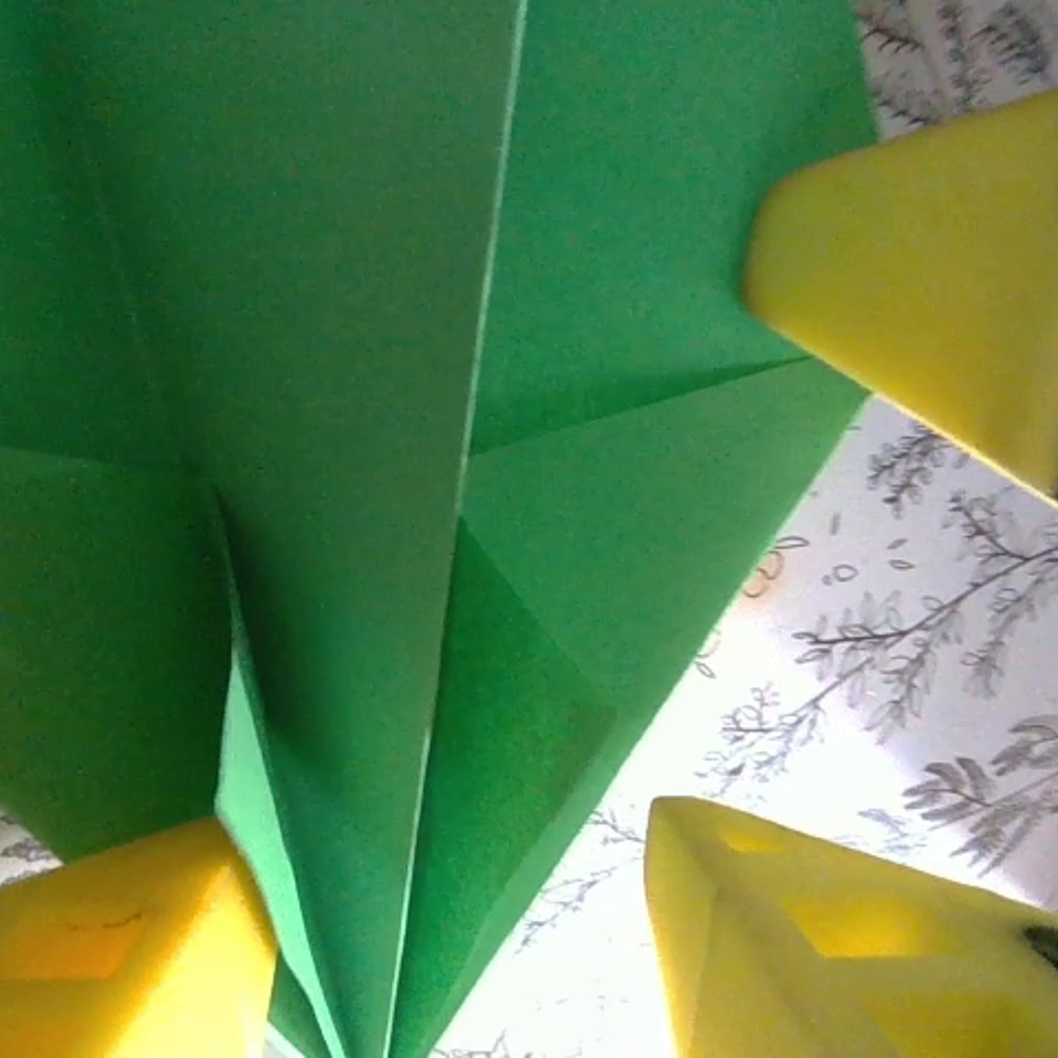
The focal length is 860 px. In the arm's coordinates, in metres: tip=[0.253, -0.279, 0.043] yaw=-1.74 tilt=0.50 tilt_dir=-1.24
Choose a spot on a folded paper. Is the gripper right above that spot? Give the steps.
Folded paper: pixel (353, 441)
Spot straight below the gripper: (464, 844)
Offset right in the image ≈ -0.013 m
Offset up in the image ≈ 0.045 m
Image right, in the arm's axes = (cos(yaw), sin(yaw)) = (cos(-1.74), sin(-1.74)) = (-0.168, -0.986)
Image up, in the arm's axes = (-sin(yaw), cos(yaw)) = (0.986, -0.168)
Move = offset right × image right + offset up × image up = -0.013 × (-0.168, -0.986) + 0.045 × (0.986, -0.168) = (0.047, 0.005) m
Goal = tip + move = (0.253, -0.279) + (0.047, 0.005) = (0.300, -0.274) m
Distance to move = √(0.047² + 0.005²) = 0.047 m
Lined up (within 0.02 m)? 0.047 ≥ 0.02, so no
